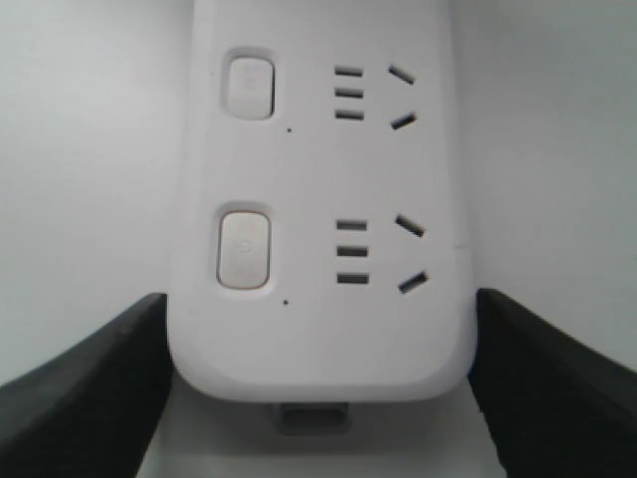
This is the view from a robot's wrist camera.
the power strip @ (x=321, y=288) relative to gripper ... left by 0 cm, then up by 2 cm, then back by 1 cm
